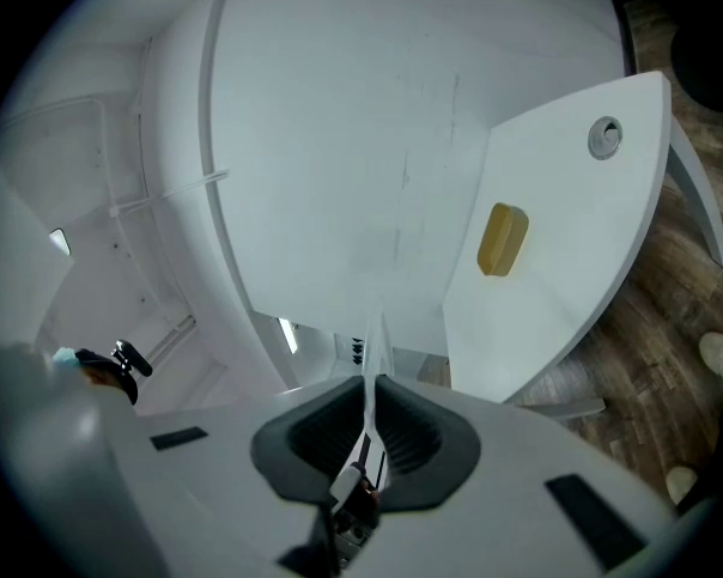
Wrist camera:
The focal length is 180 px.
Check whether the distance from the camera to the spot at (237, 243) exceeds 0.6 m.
Yep

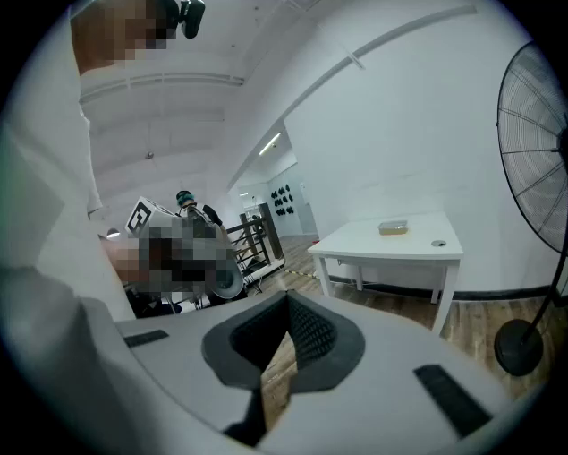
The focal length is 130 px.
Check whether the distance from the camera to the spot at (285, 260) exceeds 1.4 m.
Yep

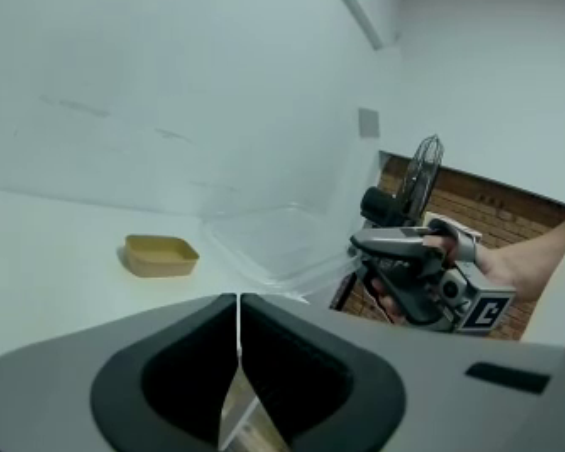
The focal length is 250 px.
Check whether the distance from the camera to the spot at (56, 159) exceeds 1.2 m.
Nope

